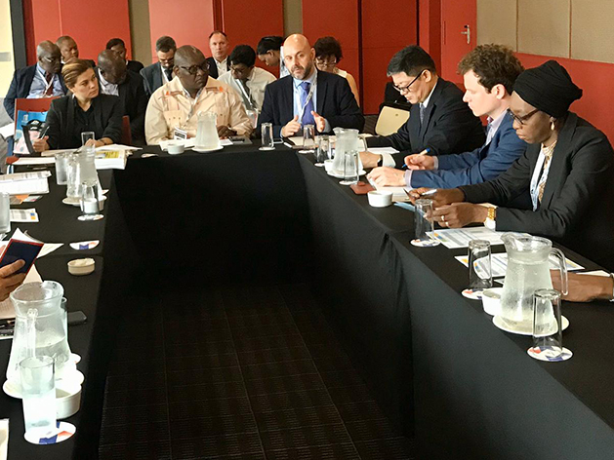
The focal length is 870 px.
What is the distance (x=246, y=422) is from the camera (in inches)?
134

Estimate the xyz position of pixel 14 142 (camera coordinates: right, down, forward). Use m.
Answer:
(-2.17, -0.65, 6.39)

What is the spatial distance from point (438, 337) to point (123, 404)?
160cm

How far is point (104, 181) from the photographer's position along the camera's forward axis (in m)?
4.43

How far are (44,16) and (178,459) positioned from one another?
8.71m

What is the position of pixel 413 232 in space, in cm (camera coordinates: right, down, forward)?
(37, 1, 304)

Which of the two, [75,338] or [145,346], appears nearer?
[75,338]

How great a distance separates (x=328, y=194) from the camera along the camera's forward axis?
13.8 feet

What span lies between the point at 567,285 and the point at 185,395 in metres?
2.02

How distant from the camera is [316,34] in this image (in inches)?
438

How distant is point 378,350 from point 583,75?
15.2 ft

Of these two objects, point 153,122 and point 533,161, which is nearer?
point 533,161

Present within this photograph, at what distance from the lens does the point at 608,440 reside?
1544mm

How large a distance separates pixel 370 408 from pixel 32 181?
1.97 meters

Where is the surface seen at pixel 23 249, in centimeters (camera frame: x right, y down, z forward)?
(-79, 6, 240)

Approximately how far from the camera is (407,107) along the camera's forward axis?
21.6 ft

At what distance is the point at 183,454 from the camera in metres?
3.14

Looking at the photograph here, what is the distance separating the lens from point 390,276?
3.08m

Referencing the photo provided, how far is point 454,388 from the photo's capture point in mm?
2445

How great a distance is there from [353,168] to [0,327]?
7.14 ft

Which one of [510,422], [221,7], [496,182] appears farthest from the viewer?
[221,7]

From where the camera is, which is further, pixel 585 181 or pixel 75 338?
pixel 585 181

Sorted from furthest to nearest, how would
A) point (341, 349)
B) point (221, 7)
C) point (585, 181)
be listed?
point (221, 7), point (341, 349), point (585, 181)
